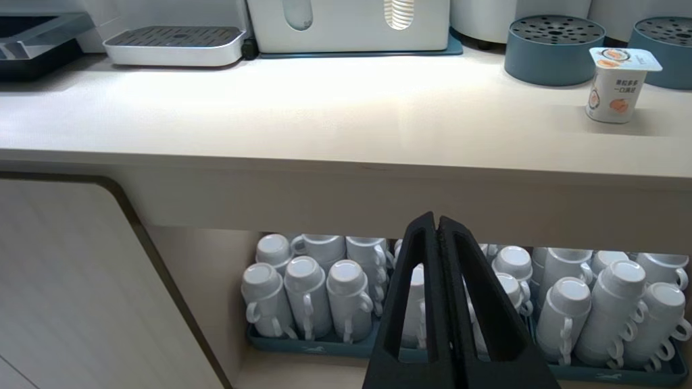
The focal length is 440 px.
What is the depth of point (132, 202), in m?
0.501
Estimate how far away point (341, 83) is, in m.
0.564
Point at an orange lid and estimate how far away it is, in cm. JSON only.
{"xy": [628, 59], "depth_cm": 44.8}
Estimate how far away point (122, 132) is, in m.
0.477
